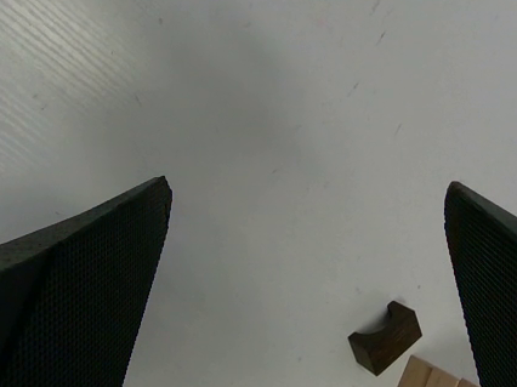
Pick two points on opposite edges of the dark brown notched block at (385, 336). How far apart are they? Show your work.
True span ≈ 6.5 cm
Edge pixels: (358, 360), (413, 312)
Apparent span = √((413 - 358)² + (360 - 312)²) = 73 px
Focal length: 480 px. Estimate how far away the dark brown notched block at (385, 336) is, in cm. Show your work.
Depth = focal length × true span / apparent span = 480 × 6.5 / 73 = 42.7 cm
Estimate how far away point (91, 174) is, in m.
0.308
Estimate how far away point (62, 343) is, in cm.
9.0
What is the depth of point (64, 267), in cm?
9.0
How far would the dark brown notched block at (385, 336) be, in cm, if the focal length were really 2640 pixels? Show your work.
Depth = focal length × true span / apparent span = 2640 × 6.5 / 73 = 235.1 cm
